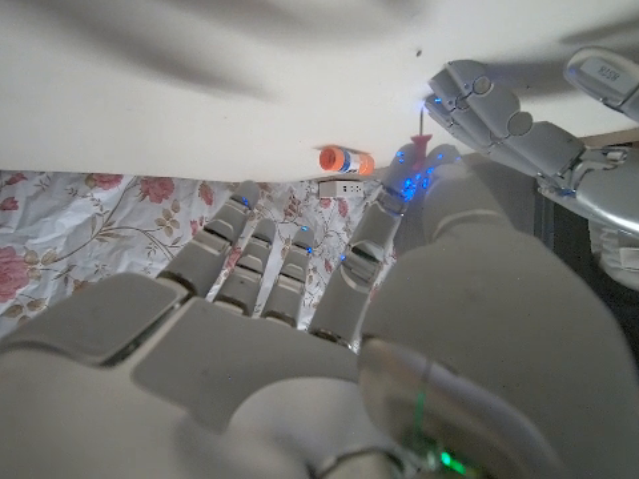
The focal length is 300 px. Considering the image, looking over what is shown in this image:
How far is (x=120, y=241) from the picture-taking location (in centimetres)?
51.7

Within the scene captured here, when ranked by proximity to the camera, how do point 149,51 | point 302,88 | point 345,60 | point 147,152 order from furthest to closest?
point 147,152
point 302,88
point 345,60
point 149,51

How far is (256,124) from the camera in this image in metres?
0.259

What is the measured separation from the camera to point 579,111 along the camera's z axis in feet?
1.025

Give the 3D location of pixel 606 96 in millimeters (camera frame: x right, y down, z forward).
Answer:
(131, -60, 148)

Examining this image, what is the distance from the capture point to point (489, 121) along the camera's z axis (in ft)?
0.643

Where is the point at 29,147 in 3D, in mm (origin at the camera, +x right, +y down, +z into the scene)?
(-267, -79, 260)

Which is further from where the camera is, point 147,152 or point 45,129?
point 147,152

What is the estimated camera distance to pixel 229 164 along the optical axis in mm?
428

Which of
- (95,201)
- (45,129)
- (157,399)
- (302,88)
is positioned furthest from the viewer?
(95,201)

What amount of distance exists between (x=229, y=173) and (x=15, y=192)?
316 millimetres

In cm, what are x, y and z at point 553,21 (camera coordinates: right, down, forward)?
(10.8, -9.3, 15.0)

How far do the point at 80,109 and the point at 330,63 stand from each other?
0.556ft

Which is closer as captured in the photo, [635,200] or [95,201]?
[635,200]

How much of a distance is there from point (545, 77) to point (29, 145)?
1.374 ft

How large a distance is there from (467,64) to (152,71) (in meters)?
0.176

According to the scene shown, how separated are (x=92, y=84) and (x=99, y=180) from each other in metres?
0.419

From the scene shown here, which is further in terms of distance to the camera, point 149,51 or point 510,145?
point 510,145

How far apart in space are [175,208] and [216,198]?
0.091 meters

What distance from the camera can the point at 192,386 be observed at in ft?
0.173

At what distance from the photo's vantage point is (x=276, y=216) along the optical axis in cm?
75.2

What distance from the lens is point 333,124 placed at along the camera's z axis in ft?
0.921

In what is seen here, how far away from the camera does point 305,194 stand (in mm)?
857
